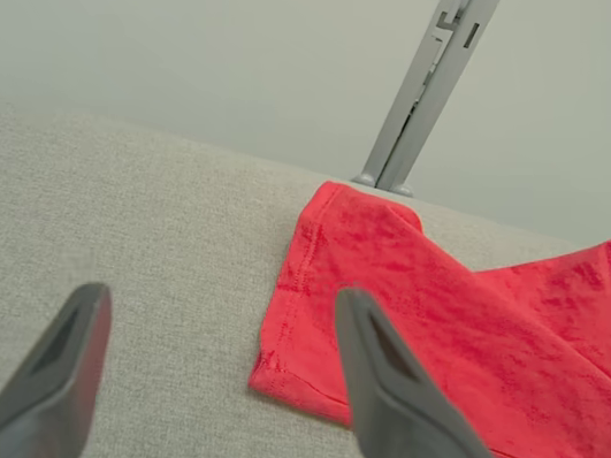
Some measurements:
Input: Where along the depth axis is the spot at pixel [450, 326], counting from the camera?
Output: I'd estimate 0.345m.
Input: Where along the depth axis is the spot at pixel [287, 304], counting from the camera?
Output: I'd estimate 0.346m.
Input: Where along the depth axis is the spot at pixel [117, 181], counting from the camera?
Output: I'd estimate 0.410m.
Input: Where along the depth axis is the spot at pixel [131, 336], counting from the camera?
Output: I'd estimate 0.287m.
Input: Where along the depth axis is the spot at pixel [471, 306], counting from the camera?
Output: I'd estimate 0.348m.
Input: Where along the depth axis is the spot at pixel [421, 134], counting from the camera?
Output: I'd estimate 0.932m.
